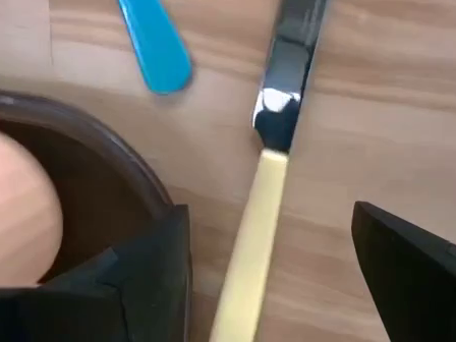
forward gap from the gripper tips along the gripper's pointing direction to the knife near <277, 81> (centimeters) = 2.5
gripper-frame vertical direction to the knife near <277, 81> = up
